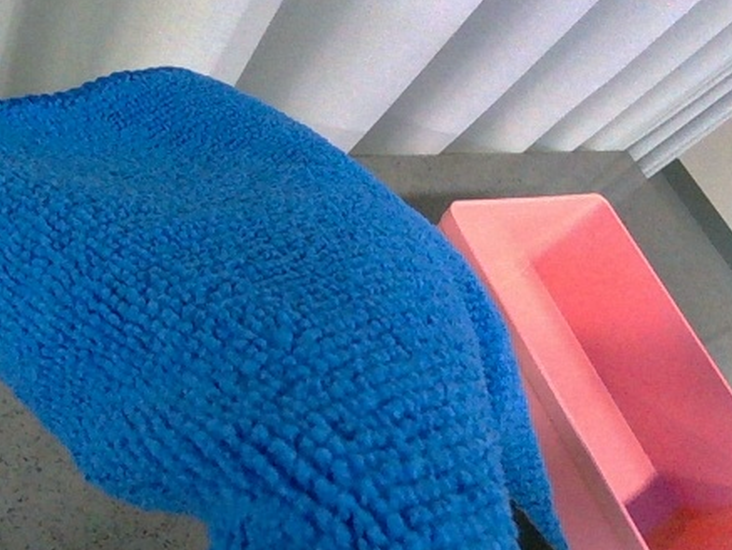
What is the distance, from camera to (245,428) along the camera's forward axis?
0.066 meters

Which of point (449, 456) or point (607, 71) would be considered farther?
point (607, 71)

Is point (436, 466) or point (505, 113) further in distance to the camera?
point (505, 113)

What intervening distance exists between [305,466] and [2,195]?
0.063m

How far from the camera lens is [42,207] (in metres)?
0.092

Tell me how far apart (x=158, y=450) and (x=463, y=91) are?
2.047ft

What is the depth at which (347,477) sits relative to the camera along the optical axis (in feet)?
0.201

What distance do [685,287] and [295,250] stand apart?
0.946 metres

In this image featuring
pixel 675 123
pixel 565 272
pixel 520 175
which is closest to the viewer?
pixel 565 272

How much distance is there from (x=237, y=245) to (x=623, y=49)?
2.415 feet

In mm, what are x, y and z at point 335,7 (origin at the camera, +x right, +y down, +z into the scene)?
(-21, -185, 476)

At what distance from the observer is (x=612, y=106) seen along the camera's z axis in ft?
2.866

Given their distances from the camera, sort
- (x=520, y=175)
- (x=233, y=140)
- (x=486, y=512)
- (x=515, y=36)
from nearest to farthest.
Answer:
(x=486, y=512) → (x=233, y=140) → (x=515, y=36) → (x=520, y=175)

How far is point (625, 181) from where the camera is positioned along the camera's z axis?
3.350ft

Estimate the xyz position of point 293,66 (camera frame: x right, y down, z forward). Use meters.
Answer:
(-0.054, -0.156, 0.513)

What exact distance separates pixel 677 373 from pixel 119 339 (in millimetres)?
622

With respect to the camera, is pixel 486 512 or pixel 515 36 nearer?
pixel 486 512

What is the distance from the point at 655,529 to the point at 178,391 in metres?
0.633

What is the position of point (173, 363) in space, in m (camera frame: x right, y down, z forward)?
(-0.022, 0.010, 0.074)

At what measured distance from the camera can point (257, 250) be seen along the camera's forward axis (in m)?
0.090

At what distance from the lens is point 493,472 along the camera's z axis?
0.227 feet

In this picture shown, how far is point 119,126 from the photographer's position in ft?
0.431

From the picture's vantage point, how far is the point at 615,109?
0.879m
